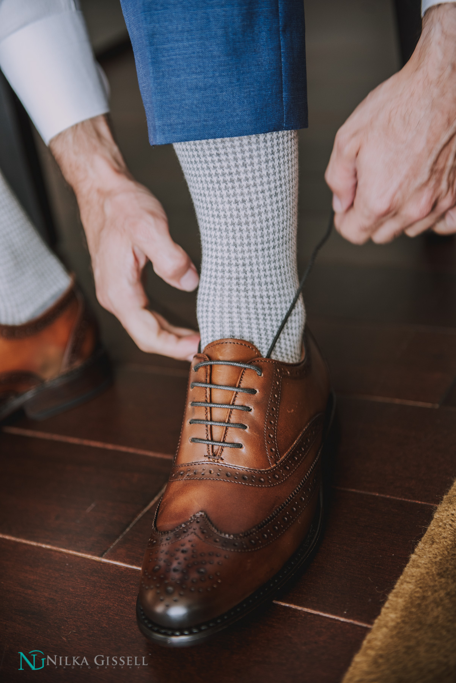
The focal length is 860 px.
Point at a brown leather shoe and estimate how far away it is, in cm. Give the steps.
Position in the image: (238, 492)
Edges: (186, 642), (308, 334)
Size in pixels = √((308 - 186)² + (642 - 334)²) = 331 px
Real size ≈ 21.6 cm
Distance from the camera = focal length × real size / size in pixels = 860 × 21.6 / 331 = 56.1 cm
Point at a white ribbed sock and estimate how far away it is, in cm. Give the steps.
Position in the image: (248, 237)
Edges: (238, 139), (262, 354)
Size in pixels = √((262 - 238)² + (354 - 139)²) = 216 px
Real size ≈ 15.1 cm
Distance from the camera = focal length × real size / size in pixels = 860 × 15.1 / 216 = 60.1 cm
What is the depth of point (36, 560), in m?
0.60
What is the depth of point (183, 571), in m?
0.52
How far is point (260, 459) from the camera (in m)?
0.56
